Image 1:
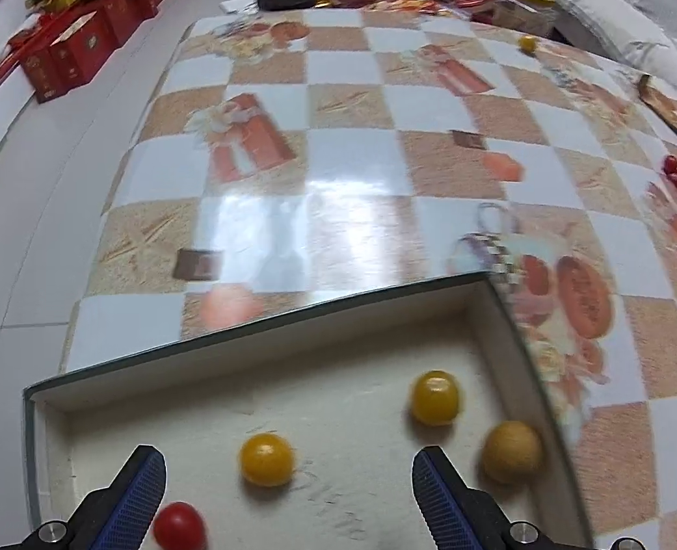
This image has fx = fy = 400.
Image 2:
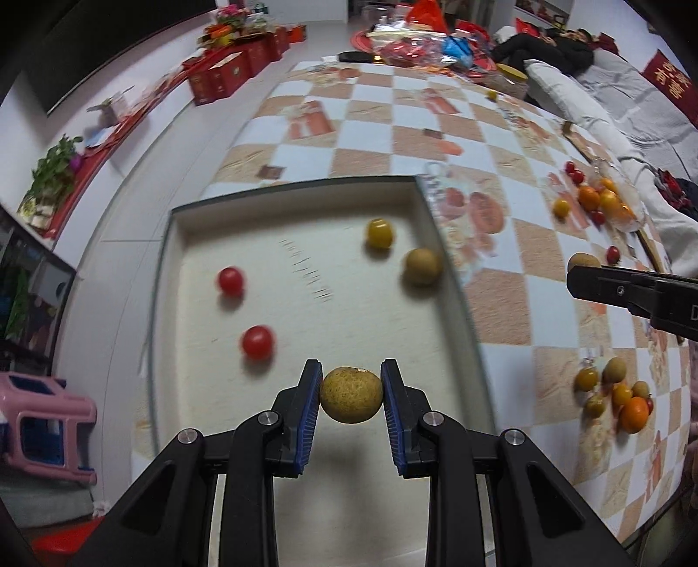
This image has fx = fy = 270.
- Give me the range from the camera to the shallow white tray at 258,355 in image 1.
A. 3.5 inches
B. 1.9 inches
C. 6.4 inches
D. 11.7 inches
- C. 6.4 inches
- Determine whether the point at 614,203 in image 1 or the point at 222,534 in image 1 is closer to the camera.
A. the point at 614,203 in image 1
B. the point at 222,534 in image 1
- B. the point at 222,534 in image 1
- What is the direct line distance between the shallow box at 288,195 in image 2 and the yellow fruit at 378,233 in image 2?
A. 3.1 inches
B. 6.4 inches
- A. 3.1 inches
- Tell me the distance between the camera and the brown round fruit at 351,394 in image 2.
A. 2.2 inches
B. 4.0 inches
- B. 4.0 inches
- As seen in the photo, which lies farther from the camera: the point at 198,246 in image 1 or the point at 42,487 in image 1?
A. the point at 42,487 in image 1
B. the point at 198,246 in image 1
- B. the point at 198,246 in image 1
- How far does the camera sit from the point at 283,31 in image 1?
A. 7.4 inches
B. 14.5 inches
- B. 14.5 inches
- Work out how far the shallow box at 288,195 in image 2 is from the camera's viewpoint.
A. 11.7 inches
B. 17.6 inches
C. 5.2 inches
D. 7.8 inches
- D. 7.8 inches
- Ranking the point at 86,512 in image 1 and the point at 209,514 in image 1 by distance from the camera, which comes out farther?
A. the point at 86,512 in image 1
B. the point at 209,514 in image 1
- B. the point at 209,514 in image 1
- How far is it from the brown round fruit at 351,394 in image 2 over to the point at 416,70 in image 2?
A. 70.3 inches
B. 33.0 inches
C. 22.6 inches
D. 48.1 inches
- C. 22.6 inches
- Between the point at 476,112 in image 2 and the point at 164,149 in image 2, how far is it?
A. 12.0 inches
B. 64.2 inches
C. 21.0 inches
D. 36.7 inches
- B. 64.2 inches
